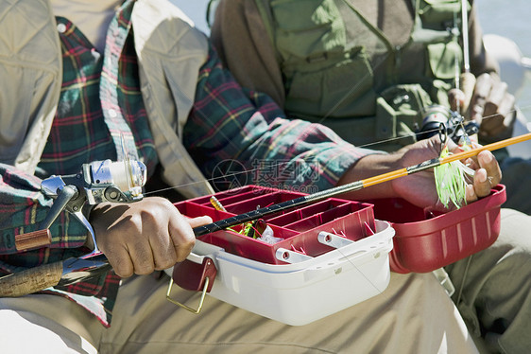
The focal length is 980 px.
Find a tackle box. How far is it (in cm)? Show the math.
Pixel: (327, 250)
Edges: (168, 273), (497, 230)
Size in pixels = sqrt((497 - 168)^2 + (273 - 230)^2) = 332 px
Physical size ≈ 40.4 cm
Distance = focal length * physical size / size in pixels = 980 * 40.4 / 332 = 119.3 cm
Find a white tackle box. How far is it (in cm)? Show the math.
Pixel: (302, 277)
Edges: (178, 283), (387, 268)
Size in pixels = sqrt((387 - 178)^2 + (283 - 268)^2) = 210 px
Physical size ≈ 24.8 cm
Distance = focal length * physical size / size in pixels = 980 * 24.8 / 210 = 115.7 cm
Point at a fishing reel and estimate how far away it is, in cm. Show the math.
Pixel: (87, 194)
Edges: (15, 238), (143, 163)
Size in pixels = sqrt((143 - 15)^2 + (238 - 163)^2) = 148 px
Physical size ≈ 17.4 cm
Distance = focal length * physical size / size in pixels = 980 * 17.4 / 148 = 115.2 cm
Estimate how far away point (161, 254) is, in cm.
116.9
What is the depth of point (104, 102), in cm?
146.0
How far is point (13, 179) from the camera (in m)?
1.276
